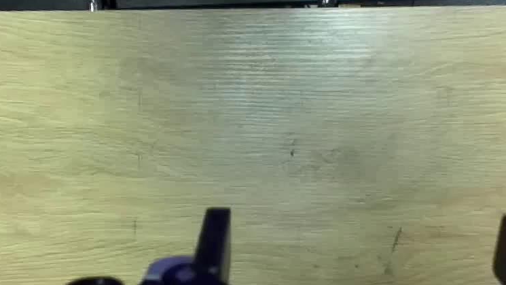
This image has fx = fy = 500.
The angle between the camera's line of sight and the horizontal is 82 deg.
